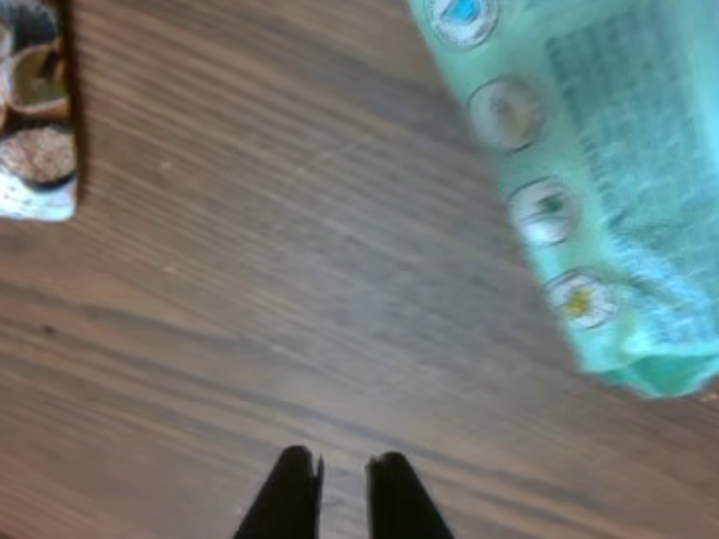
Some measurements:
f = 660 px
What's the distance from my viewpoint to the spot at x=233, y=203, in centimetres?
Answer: roughly 16.6 centimetres
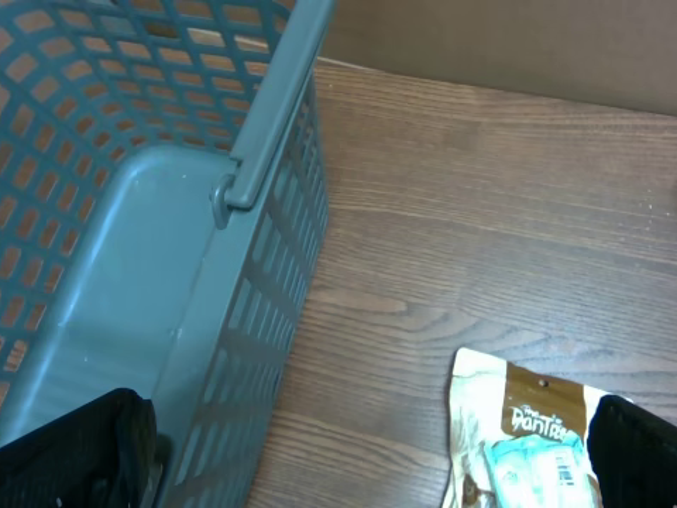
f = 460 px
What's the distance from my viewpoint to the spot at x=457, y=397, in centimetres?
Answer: roughly 37.7 centimetres
